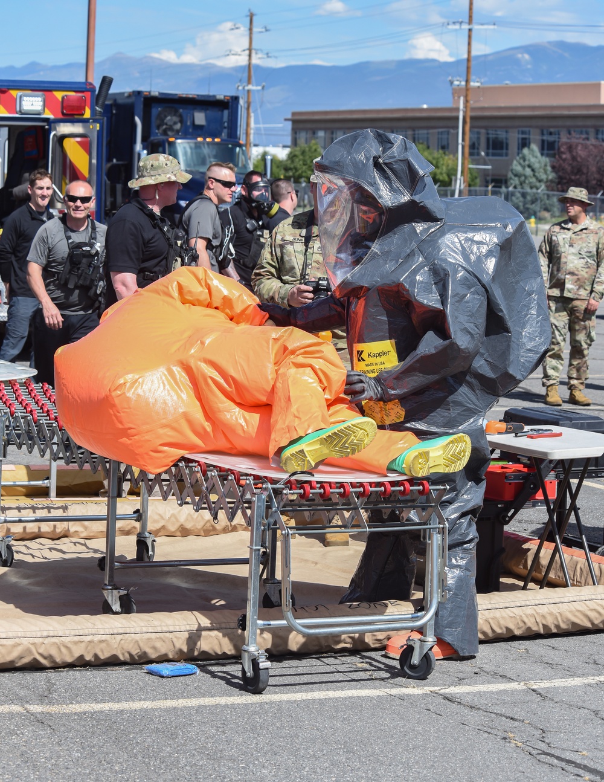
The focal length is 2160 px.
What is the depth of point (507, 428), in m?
10.17
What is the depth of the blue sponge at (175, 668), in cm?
810.9
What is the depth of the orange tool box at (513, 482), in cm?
1014.8
